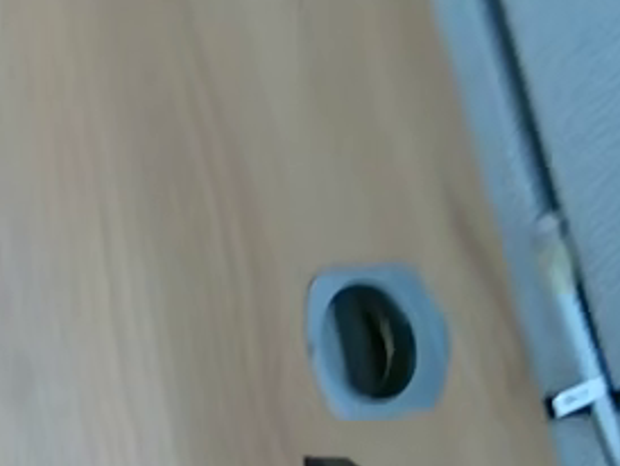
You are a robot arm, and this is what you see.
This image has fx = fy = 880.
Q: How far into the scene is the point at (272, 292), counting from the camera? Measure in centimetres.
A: 38.9
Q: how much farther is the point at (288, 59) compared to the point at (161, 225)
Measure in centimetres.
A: 6.2
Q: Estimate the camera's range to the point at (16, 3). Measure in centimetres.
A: 35.3
